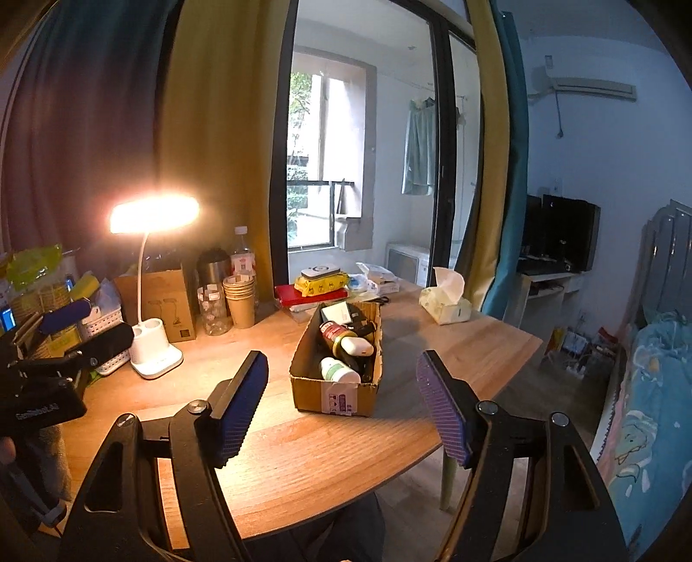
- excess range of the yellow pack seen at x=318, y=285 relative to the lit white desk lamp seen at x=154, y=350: 10.5 in.
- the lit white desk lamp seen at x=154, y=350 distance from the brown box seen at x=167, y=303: 4.2 in.
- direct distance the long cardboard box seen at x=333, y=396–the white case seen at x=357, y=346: 4.5 in.
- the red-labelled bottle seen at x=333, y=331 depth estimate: 18.7 in.
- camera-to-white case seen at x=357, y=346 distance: 17.0 in.
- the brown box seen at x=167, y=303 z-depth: 18.5 in.
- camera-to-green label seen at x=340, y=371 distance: 14.5 in.
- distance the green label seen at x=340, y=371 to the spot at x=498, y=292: 38.6 in.
